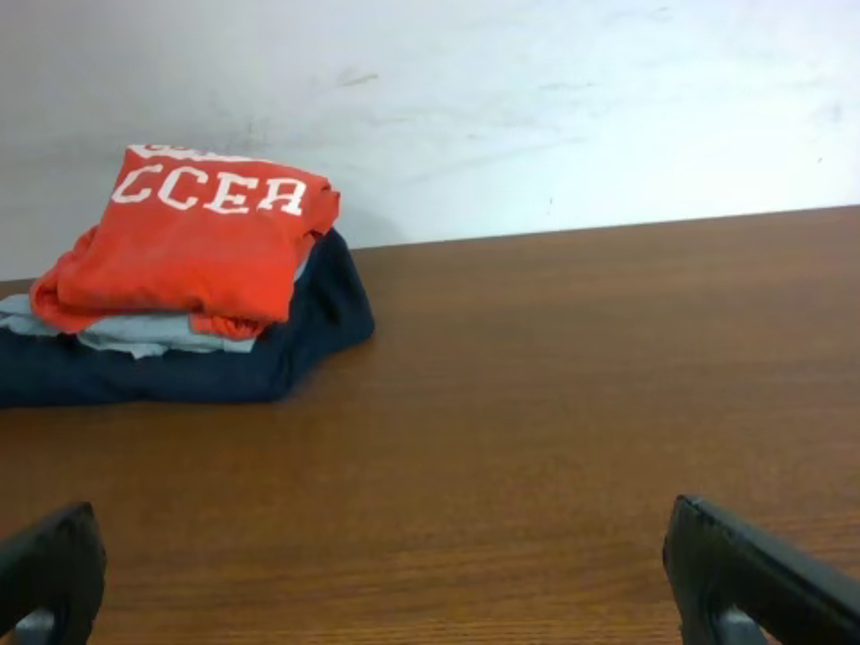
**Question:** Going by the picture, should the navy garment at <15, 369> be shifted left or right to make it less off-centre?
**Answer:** right

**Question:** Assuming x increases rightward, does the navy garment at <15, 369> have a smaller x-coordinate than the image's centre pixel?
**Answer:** yes

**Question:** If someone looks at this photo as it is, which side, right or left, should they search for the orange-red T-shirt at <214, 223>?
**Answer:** left

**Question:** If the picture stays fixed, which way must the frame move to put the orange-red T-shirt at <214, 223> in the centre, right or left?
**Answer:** left

